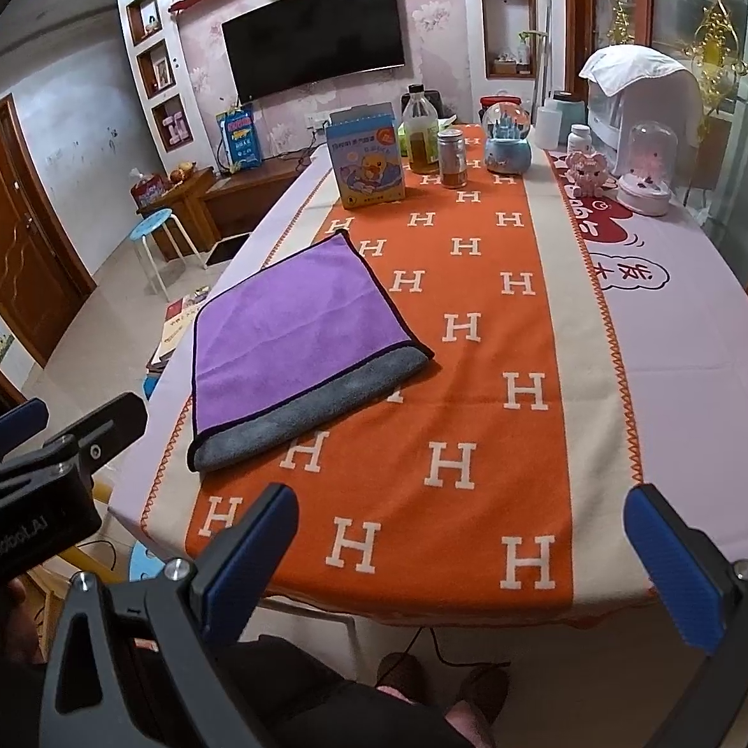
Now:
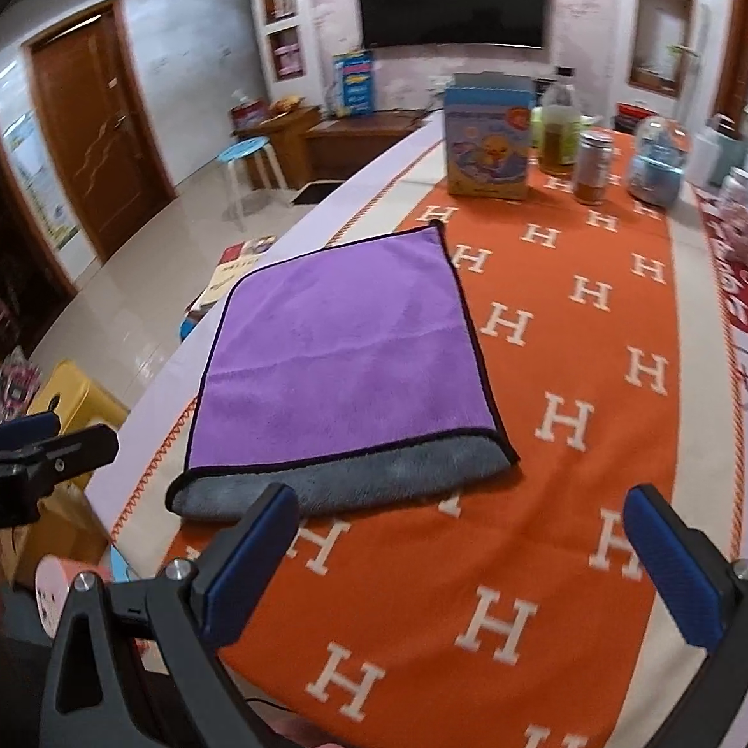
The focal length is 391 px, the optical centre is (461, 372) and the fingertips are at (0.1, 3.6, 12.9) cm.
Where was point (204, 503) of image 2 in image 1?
[217, 452]
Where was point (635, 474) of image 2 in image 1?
[523, 347]
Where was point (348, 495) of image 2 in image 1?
[322, 409]
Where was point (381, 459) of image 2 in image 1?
[340, 382]
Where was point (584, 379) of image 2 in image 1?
[471, 300]
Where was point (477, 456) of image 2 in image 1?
[404, 359]
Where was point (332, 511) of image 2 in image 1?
[314, 425]
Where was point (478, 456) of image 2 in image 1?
[405, 359]
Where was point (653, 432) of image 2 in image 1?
[530, 319]
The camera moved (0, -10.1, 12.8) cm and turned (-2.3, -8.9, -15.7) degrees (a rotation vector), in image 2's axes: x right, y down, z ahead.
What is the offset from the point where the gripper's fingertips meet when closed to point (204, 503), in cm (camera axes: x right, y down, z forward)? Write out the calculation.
Match in image 1: (217, 452)
Lens distortion: too large to triangulate
Estimated depth: about 25.2 cm
Right of the camera: about -20.7 cm
Down from the camera: about 10.5 cm
From the fingertips = (right, down, depth) - fingertips = (-20.7, 10.5, 25.2) - (0.1, 3.6, 12.9) = (-20.8, 6.9, 12.3) cm
Would the fingertips close on that exact spot? no
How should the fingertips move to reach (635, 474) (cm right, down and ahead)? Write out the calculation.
Match in image 1: (523, 347)
Lens distortion: too large to triangulate
Estimated depth: about 29.1 cm
Right of the camera: about 14.3 cm
Down from the camera: about 8.4 cm
From the fingertips = (right, down, depth) - fingertips = (14.3, 8.4, 29.1) - (0.1, 3.6, 12.9) = (14.2, 4.8, 16.2) cm
Would the fingertips close on that exact spot? no
